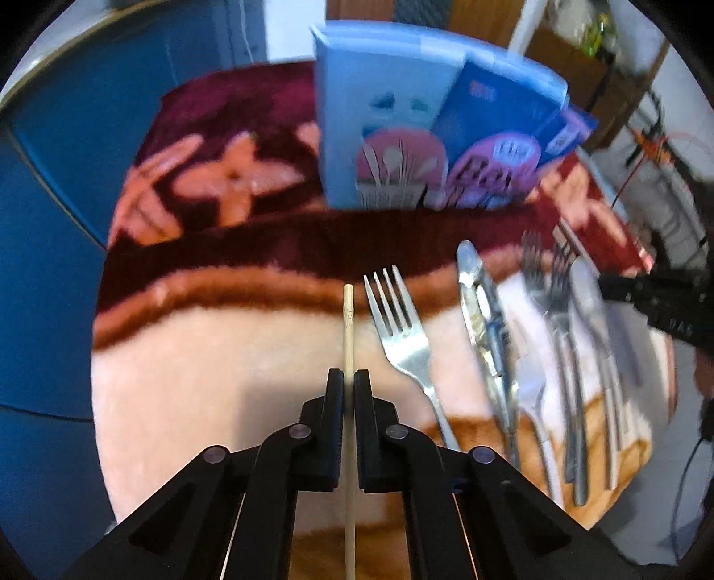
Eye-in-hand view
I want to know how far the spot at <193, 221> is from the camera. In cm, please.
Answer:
18.3 cm
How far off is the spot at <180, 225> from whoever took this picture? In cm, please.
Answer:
18.1 cm
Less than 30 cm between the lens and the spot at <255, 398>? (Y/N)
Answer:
Y
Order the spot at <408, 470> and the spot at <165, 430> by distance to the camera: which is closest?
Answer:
The spot at <408, 470>
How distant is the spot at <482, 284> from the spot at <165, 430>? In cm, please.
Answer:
20.1 cm
